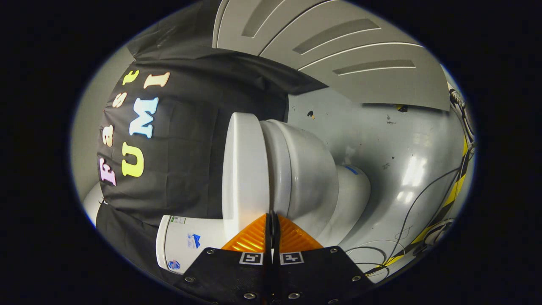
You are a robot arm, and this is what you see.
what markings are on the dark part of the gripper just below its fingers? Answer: there are small black and white square markers on it.
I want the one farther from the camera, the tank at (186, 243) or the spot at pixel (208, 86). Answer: the spot at pixel (208, 86)
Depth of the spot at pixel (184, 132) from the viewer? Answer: 32.6 inches
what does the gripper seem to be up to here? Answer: reaching toward a toilet, maybe to move its lid
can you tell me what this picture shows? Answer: it's a fisheye view of a gripper with orange fingers in front of a white toilet, with colorful letters on a black cloth to the left and black and yellow striped tape and cables on the right.
